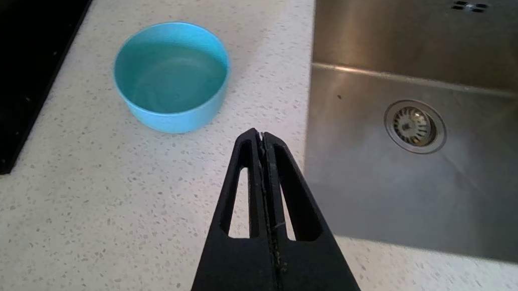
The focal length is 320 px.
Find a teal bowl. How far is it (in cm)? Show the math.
Pixel: (171, 68)
Opposite edges: (158, 130), (181, 22)
Size in the image = √((181 - 158)² + (130 - 22)²) = 110 px
Actual size ≈ 12.0 cm
Distance = focal length × actual size / size in the image = 320 × 12.0 / 110 = 34.9 cm
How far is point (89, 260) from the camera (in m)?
0.305
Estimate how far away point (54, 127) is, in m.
0.361
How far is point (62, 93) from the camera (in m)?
0.379
